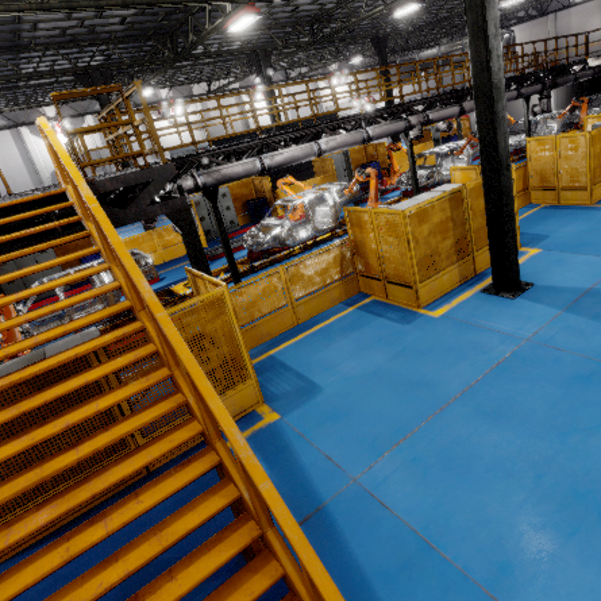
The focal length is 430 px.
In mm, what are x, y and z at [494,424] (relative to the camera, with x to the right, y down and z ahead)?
(2658, 1666, 5849)

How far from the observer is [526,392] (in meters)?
6.24

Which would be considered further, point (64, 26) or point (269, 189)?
point (269, 189)

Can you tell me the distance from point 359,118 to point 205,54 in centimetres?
957

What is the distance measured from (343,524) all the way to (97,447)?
2802mm

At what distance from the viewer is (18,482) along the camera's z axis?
4053 millimetres

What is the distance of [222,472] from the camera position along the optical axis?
4.48 metres

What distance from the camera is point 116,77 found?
24.3 m

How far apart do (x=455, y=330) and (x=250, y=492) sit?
580 centimetres

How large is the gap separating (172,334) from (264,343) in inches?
228

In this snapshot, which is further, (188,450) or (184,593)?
(188,450)

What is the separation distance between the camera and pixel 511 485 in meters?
4.98

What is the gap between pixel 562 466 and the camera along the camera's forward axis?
16.4ft

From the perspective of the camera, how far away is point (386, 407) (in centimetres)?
677

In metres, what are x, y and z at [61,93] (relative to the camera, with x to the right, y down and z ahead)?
(-3.53, -3.10, 6.46)

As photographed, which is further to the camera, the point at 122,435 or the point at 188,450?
the point at 188,450

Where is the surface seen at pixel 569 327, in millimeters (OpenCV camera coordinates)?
(4757, 461, 7368)

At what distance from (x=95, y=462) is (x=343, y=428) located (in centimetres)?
352

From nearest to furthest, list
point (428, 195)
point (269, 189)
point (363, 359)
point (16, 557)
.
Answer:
point (16, 557) < point (363, 359) < point (428, 195) < point (269, 189)

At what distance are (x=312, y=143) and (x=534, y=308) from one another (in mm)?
7977

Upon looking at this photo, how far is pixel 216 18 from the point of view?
57.0 feet

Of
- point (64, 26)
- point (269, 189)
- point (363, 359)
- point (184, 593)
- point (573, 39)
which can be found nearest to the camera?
point (184, 593)

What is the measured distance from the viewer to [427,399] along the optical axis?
21.9 feet
